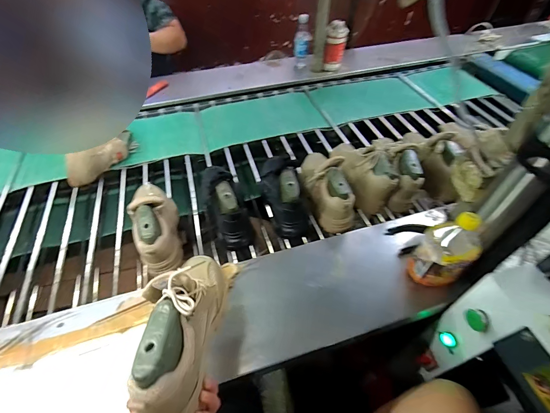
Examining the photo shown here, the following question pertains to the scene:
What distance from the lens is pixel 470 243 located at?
1.981ft

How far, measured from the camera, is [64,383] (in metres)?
0.562

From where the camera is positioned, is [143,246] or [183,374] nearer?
[183,374]

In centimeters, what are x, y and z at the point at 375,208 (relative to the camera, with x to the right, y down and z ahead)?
(29.4, 0.5, 85.1)

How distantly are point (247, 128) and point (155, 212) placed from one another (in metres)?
0.575

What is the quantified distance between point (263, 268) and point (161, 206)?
310mm

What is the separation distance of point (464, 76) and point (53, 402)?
2120 mm

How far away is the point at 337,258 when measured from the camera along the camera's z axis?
0.745 meters

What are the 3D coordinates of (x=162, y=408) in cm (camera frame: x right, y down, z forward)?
(-13.0, 23.2, 33.6)

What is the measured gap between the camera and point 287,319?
0.660 m

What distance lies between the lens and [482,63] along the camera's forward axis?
1.699 meters

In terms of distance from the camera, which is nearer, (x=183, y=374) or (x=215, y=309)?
(x=183, y=374)

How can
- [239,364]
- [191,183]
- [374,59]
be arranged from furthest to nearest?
[374,59], [191,183], [239,364]

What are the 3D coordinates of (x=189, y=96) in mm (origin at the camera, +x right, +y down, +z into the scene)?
(-397, -515, 1361)

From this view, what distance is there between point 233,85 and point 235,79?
4.9 centimetres

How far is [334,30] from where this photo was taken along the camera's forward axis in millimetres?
1339

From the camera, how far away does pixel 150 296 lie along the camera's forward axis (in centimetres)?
41.7

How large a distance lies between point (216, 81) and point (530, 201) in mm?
1324

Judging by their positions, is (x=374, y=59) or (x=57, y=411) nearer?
(x=57, y=411)

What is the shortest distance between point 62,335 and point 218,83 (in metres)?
1.200

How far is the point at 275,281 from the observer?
0.684m

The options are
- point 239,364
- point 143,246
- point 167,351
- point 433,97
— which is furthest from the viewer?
point 433,97

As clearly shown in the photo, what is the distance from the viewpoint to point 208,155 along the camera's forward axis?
3.504 ft
